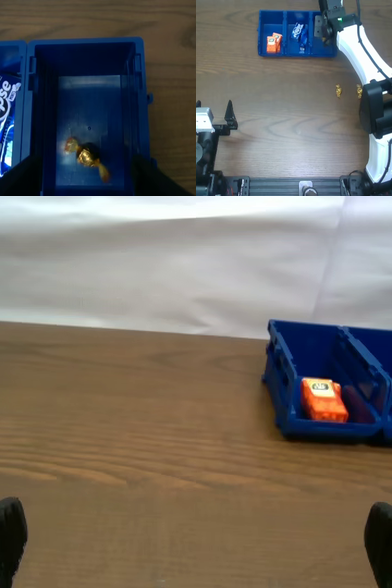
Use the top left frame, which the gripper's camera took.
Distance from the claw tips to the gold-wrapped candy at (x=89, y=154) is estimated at 10.9 cm.
